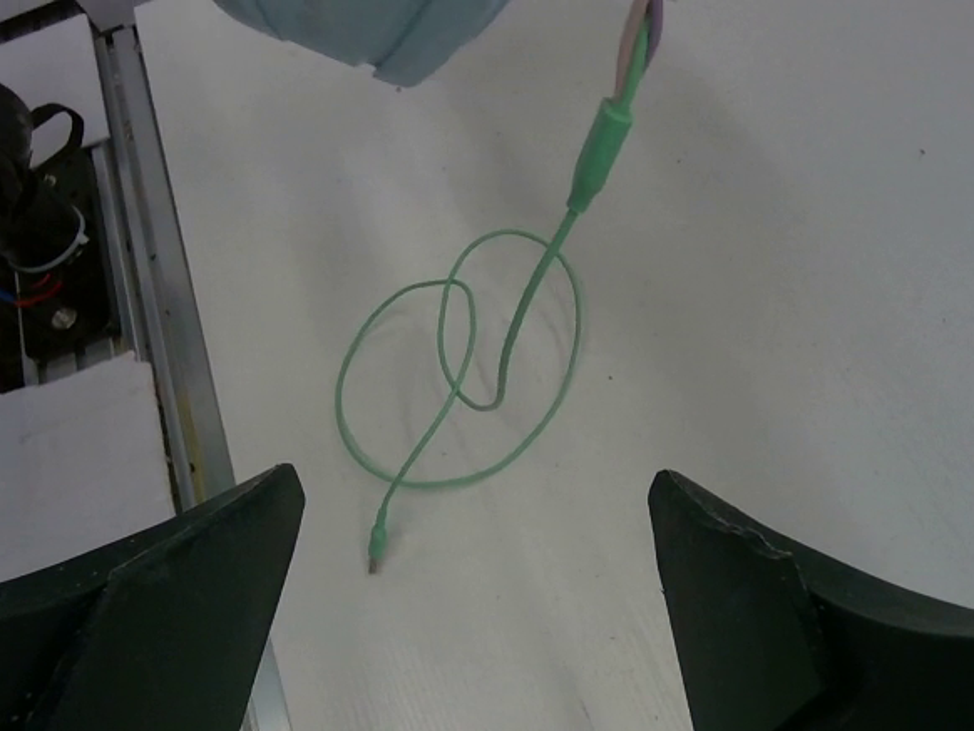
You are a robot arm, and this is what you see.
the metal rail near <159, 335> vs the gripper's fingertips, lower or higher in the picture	Higher.
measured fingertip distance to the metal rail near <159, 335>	432 millimeters.
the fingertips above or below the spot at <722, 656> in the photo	Above.
